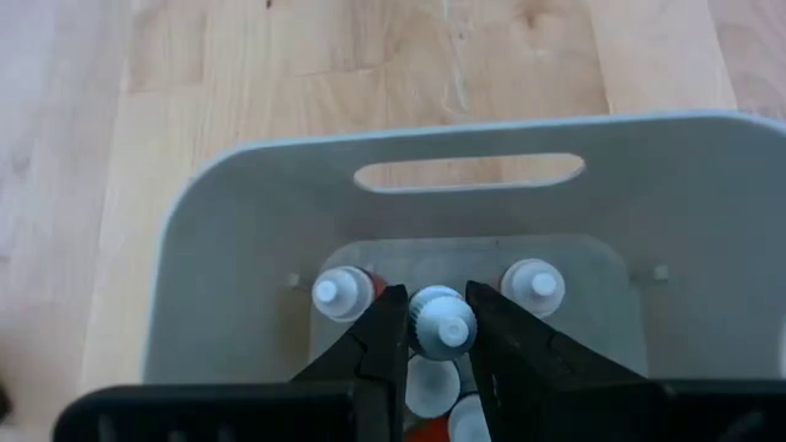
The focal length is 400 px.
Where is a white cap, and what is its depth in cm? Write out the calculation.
Location: (342, 290)
Edges: (343, 267), (343, 321)
Size in pixels = 321 - 267 = 54 px
Physical size ~ 1.6 cm
Distance from the camera = focal length * physical size / size in pixels = 400 * 1.6 / 54 = 11.9 cm
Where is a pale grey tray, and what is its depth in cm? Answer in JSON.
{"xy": [596, 317], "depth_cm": 14.2}
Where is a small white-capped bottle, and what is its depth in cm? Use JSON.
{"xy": [533, 281], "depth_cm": 11.7}
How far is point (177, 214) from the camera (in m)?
0.088
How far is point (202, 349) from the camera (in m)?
0.097
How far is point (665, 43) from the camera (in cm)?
16.9
